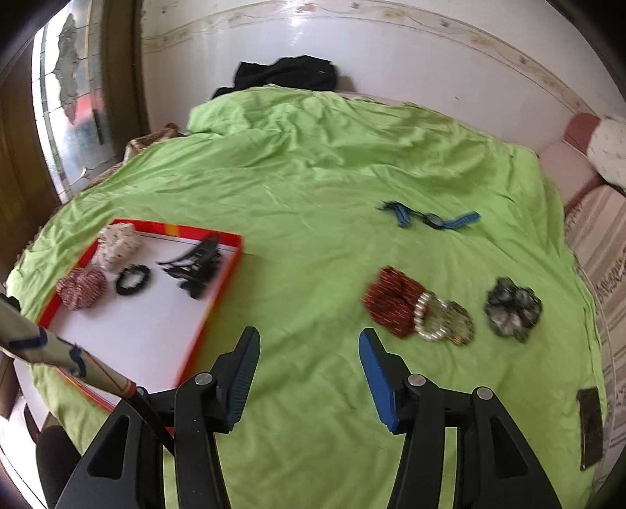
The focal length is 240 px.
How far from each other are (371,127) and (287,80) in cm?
32.6

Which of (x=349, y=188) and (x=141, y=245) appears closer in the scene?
(x=141, y=245)

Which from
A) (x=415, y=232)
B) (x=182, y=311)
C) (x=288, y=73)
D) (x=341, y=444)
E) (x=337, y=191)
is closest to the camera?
(x=341, y=444)

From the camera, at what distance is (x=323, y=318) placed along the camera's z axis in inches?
10.60

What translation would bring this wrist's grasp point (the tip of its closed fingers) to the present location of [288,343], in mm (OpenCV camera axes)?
(-23, 41, 116)

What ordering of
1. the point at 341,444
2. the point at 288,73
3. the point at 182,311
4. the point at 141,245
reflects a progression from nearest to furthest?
the point at 341,444 < the point at 182,311 < the point at 141,245 < the point at 288,73

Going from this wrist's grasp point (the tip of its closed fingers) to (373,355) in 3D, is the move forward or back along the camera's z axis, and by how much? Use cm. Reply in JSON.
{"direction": "back", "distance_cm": 2.8}

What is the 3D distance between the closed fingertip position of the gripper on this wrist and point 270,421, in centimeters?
12.1

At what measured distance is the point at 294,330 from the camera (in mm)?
256

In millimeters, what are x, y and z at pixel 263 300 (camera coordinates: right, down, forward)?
(-54, 36, 280)

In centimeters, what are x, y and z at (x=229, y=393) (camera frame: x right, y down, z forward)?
(-2.6, 3.9, 6.6)

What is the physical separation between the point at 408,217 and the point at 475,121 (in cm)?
58.5

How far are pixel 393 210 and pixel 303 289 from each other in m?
0.258

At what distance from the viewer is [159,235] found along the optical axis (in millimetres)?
332

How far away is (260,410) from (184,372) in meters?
0.079

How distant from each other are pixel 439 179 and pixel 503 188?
168 millimetres

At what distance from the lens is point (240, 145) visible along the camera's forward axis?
1.672 feet

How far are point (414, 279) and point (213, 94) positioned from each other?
0.861m

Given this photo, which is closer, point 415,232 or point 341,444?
point 341,444

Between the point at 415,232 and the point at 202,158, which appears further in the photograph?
the point at 202,158

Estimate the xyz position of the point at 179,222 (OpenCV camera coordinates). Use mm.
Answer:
(-224, -82, 368)

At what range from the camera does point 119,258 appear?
0.269 m

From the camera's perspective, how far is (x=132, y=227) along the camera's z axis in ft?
0.990

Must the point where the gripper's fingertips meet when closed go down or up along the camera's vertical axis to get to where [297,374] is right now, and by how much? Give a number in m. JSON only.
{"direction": "down", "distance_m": 0.066}

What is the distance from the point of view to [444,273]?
33.7 centimetres

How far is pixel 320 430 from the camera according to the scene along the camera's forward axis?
0.184 meters

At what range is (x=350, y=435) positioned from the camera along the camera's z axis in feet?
0.593
